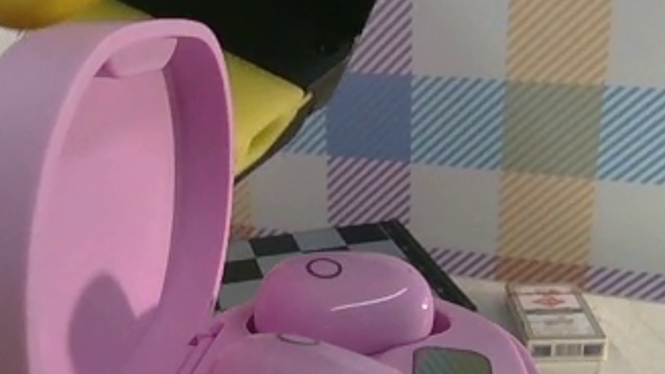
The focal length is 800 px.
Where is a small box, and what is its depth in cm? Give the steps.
Pixel: (560, 328)
Edge pixels: (517, 323), (596, 323)
Size in pixels = 596 − 517 = 79 px
Actual size ≈ 6.0 cm
Depth = focal length × actual size / size in pixels = 800 × 6.0 / 79 = 60.8 cm
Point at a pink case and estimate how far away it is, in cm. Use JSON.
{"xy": [84, 202], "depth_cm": 8.0}
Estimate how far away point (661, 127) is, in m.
0.701
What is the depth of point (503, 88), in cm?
73.3
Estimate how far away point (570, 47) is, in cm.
70.3
